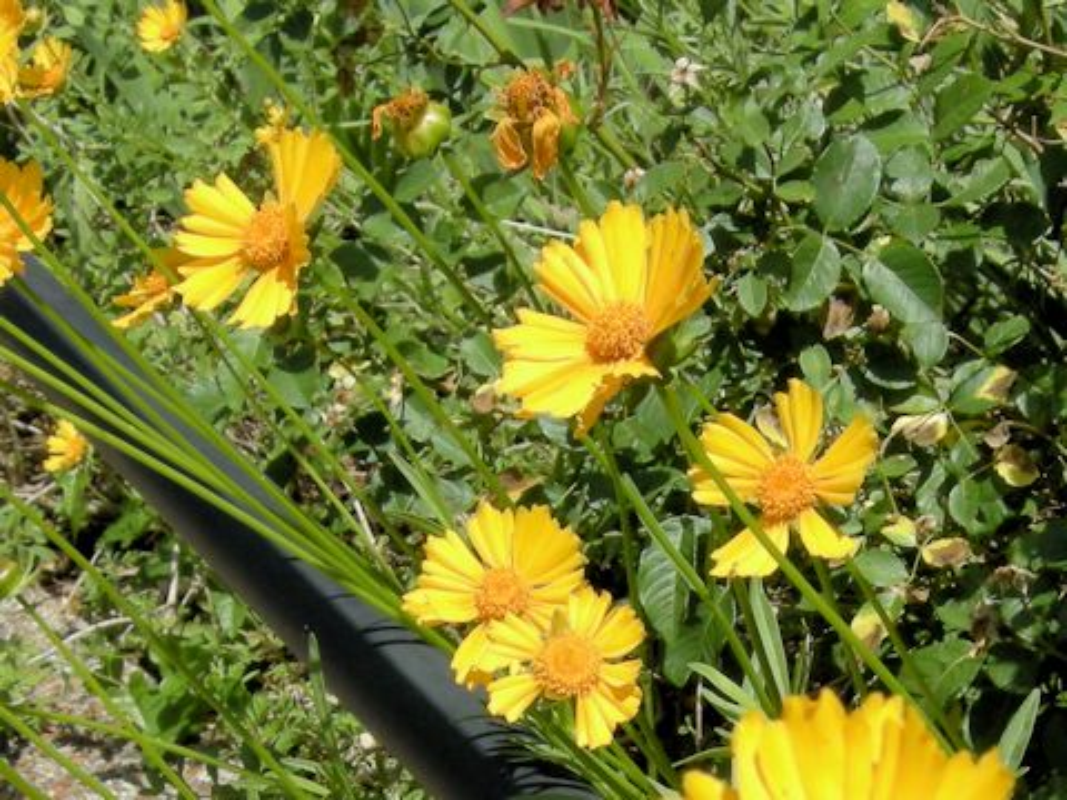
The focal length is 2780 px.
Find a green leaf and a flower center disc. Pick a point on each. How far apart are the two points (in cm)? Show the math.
Green leaf: pixel (667, 578), depth ≈ 70.7 cm
Flower center disc: pixel (267, 238), depth ≈ 68.0 cm
Offset across the image ≈ 13.1 cm
Depth offset = 70.7 − 68.0 = 2.7 cm
Total distance = √(offset across the image² + depth offset²) = √(13.1² + 2.7²) = 13.4 cm
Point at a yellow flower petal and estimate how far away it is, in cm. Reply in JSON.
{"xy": [750, 554], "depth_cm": 61.0}
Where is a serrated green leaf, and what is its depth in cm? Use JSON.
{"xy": [845, 181], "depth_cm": 69.3}
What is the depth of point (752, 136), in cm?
71.2
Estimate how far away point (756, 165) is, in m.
0.721
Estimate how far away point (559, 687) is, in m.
0.638
